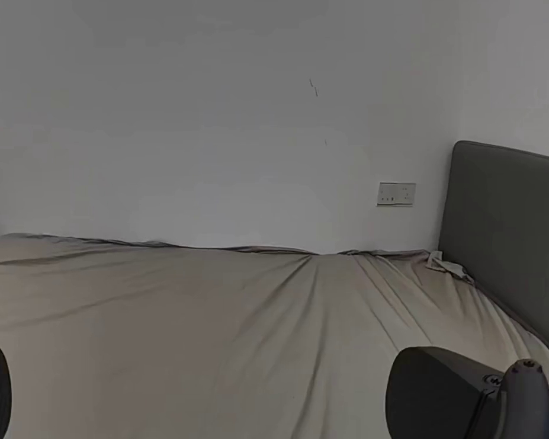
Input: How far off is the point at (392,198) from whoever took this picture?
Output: 55.4 inches
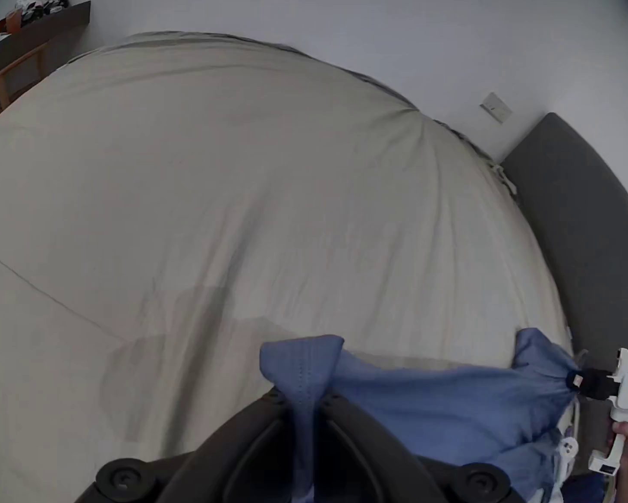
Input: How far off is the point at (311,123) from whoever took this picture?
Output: 17.7 inches
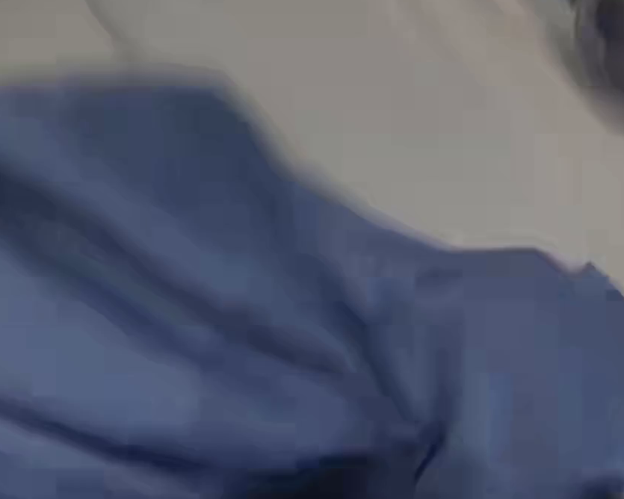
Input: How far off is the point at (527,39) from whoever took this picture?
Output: 11.3 inches
